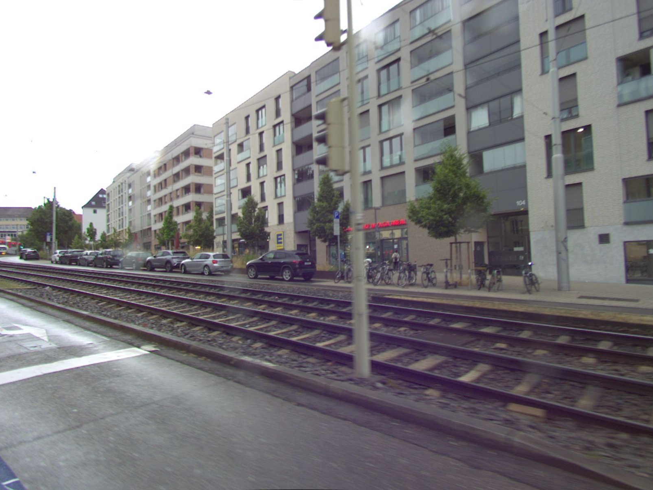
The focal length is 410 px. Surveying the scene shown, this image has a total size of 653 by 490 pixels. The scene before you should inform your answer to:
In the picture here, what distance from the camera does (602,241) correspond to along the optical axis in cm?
2144

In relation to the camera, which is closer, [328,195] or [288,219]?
[328,195]

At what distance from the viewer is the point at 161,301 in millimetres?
11139

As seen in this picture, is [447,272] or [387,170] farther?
[387,170]

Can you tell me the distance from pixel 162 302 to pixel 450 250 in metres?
21.3

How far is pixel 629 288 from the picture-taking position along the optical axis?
14575 millimetres

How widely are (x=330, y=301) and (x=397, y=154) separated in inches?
916

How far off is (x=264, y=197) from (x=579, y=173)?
31232 mm

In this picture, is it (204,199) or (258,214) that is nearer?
(258,214)

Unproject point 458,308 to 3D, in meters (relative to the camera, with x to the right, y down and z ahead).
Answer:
(3.03, 1.43, 9.63)

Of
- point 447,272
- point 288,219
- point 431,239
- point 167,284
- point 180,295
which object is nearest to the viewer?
point 180,295

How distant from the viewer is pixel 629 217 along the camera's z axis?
2060 cm

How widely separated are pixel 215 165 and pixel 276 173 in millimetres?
15234

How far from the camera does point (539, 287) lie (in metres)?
15.1

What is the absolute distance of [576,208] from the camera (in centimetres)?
2250

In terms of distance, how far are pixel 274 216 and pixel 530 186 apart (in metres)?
26.8

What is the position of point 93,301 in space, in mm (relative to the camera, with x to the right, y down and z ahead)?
(-5717, 1355, 9629)

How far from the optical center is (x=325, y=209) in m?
26.1

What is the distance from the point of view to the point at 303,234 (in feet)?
141

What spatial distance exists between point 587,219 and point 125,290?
72.7 feet

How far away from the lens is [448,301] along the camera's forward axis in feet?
34.6

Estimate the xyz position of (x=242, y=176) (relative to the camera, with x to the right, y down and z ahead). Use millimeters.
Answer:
(-10461, -8242, 49771)

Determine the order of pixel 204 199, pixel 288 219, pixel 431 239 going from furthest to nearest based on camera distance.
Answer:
pixel 204 199
pixel 288 219
pixel 431 239
